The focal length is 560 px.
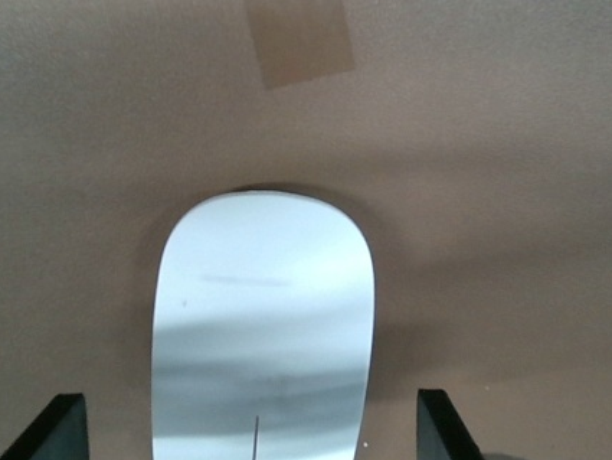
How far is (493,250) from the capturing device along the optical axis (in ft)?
0.542

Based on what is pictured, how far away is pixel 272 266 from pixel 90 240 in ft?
0.174

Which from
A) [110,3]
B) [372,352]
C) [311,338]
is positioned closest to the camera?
[110,3]

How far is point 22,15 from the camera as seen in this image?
133 millimetres

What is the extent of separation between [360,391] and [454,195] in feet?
0.202

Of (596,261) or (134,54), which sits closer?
(134,54)

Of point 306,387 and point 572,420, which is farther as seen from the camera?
point 572,420

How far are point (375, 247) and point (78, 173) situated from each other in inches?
3.36

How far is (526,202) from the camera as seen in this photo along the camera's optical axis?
0.526 feet

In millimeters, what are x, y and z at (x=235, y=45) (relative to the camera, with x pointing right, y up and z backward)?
(-18, 47, -139)

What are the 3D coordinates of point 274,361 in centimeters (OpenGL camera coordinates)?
(-0.9, -3.6, -15.7)

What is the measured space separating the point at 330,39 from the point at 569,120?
0.227 ft

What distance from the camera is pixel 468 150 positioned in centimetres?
15.3

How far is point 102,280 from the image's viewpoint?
162 millimetres

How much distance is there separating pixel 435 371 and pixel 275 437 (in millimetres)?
54

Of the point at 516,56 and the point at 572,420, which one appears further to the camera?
the point at 572,420

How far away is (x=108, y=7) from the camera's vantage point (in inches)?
5.28

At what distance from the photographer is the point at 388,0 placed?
138 mm

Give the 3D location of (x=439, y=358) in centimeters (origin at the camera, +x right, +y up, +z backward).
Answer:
(4.2, -4.0, -17.8)

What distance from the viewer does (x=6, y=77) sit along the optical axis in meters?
0.139

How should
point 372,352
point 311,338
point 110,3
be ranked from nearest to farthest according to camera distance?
point 110,3 → point 311,338 → point 372,352

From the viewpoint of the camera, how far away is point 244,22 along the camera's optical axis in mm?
137

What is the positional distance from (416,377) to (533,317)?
1.58 inches
